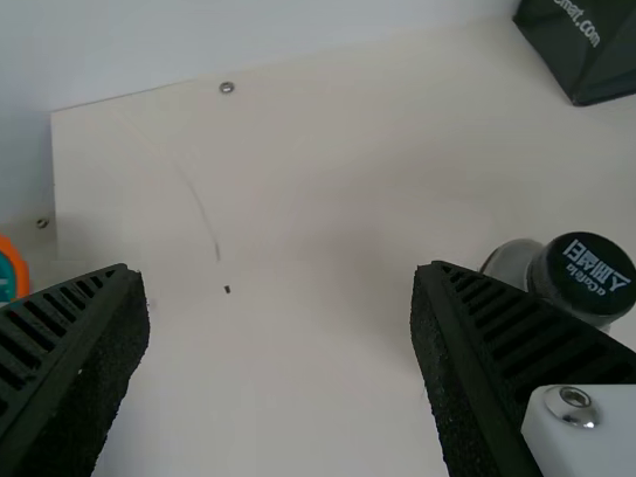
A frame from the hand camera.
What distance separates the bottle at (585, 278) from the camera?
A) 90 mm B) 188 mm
B
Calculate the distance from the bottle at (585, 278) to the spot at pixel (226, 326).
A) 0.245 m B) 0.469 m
A
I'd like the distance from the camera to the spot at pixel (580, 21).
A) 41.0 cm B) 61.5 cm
A
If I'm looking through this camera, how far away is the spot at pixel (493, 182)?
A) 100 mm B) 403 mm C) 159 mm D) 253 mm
B
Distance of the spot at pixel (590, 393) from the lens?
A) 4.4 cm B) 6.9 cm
B
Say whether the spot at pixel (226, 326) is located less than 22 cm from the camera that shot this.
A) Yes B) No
B
